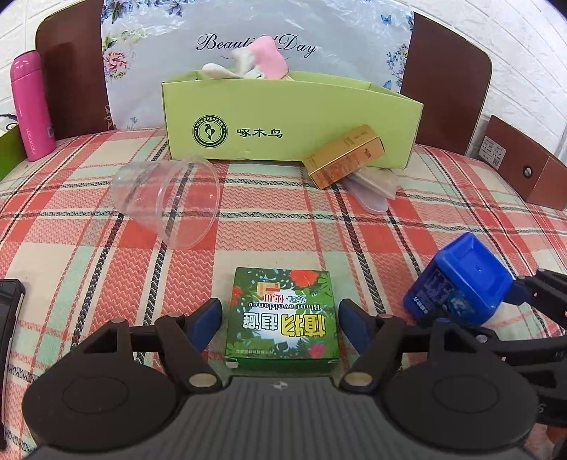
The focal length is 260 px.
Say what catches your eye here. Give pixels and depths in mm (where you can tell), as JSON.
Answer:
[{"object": "gold carton", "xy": [346, 157], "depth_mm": 242}, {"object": "lime-green storage box", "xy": [291, 120], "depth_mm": 245}, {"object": "pale pouch", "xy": [372, 180], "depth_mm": 246}, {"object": "clear plastic cup", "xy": [170, 202]}, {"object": "brown box", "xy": [521, 163]}, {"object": "small green printed box", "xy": [284, 301], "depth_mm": 142}]

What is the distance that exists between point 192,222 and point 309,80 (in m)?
0.289

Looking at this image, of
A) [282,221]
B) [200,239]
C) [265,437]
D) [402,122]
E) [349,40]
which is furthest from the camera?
[349,40]

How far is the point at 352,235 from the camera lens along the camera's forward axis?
21.9 centimetres

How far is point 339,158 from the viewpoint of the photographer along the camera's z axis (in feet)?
0.796

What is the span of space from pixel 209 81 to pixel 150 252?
0.163 metres

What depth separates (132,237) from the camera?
0.192m

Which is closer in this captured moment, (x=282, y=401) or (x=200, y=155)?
(x=282, y=401)

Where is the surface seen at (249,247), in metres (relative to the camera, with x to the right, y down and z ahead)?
(-0.023, 0.006, 0.200)

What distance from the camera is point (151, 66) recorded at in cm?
29.9

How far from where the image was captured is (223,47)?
0.988ft

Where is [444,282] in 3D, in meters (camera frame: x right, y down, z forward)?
(0.099, 0.026, 0.135)

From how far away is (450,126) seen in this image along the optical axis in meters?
0.402

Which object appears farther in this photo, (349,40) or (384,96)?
(349,40)

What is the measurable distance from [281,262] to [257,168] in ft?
0.421

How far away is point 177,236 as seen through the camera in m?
0.199

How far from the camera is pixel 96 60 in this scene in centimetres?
26.6
